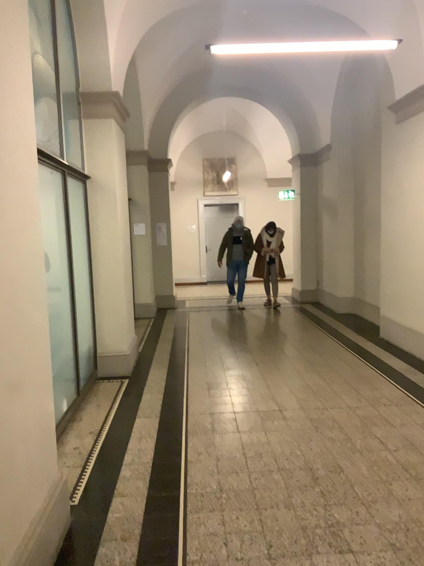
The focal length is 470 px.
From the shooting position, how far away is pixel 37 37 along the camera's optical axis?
3.59 metres

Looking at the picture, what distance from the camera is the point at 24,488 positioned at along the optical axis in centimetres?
200

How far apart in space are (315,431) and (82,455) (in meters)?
1.74

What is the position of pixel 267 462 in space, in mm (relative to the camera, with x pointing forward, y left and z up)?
(3166, -377, -1244)

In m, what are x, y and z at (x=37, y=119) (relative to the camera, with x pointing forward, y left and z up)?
(3.78, 1.39, 1.26)

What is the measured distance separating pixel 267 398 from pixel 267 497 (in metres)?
1.57

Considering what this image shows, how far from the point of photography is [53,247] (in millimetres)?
3797

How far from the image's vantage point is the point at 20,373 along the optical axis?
201 cm

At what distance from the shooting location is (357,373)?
15.9 ft

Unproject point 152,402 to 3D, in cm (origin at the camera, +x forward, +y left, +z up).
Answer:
(430, 54, -114)

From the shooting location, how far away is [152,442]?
351 cm

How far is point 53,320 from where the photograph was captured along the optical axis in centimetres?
384

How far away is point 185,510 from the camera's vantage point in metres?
2.66

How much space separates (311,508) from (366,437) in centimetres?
102

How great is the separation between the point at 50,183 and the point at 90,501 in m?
2.38

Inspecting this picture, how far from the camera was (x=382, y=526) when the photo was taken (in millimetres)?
2455

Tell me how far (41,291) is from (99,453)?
5.62 feet
